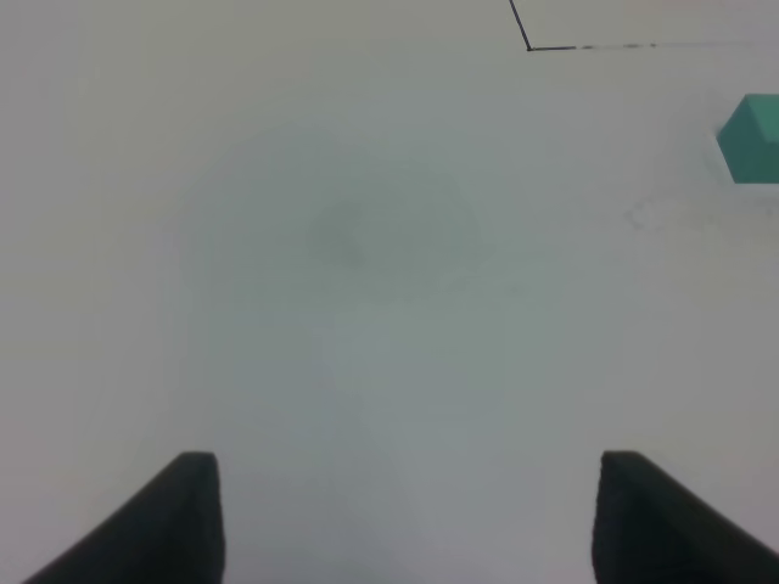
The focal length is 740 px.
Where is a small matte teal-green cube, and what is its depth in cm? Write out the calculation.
Location: (747, 139)
Edge pixels: (748, 95), (748, 183)
Size in pixels = 183 - 95 = 88 px
True size ≈ 5.4 cm
Depth = focal length · true size / size in pixels = 740 · 5.4 / 88 = 45.4 cm
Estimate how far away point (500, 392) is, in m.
0.383
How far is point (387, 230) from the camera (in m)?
0.432
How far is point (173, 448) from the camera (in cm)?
35.4
